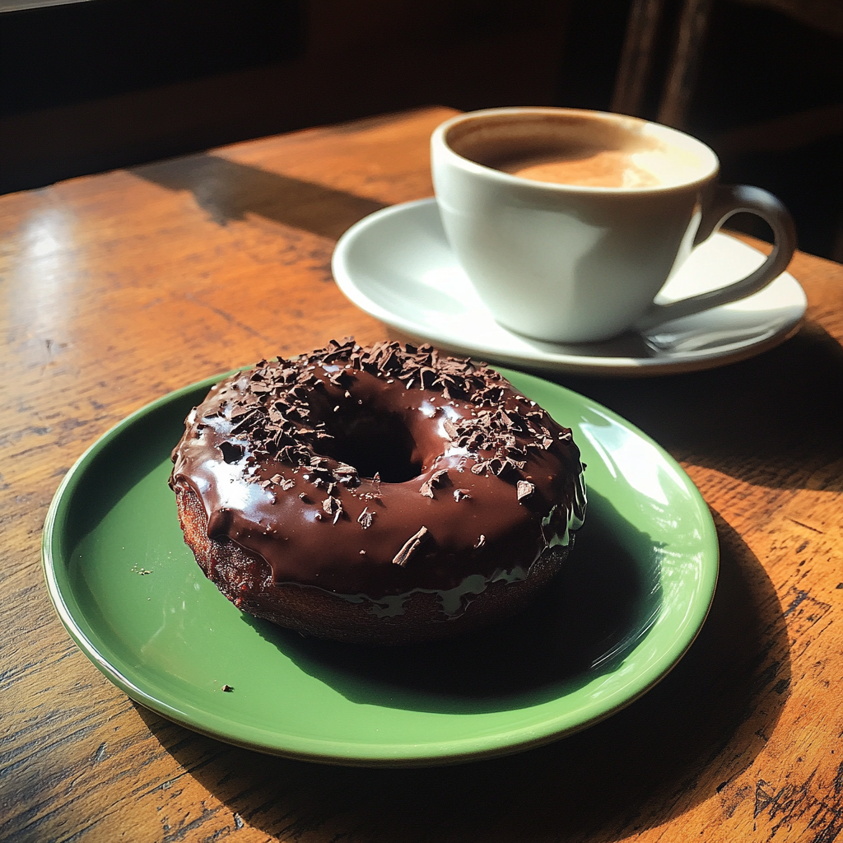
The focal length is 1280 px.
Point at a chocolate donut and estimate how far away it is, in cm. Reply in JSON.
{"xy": [376, 491], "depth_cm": 28.7}
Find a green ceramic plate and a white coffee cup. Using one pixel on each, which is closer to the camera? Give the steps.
Green ceramic plate: at (361, 686), depth ~ 27.5 cm
White coffee cup: at (585, 216), depth ~ 38.0 cm
Depths: 27.5 < 38.0
Answer: green ceramic plate
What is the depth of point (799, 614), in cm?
30.9
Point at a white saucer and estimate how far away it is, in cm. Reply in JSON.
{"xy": [461, 323], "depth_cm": 42.6}
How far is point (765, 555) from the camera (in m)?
0.327
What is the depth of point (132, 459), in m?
0.328
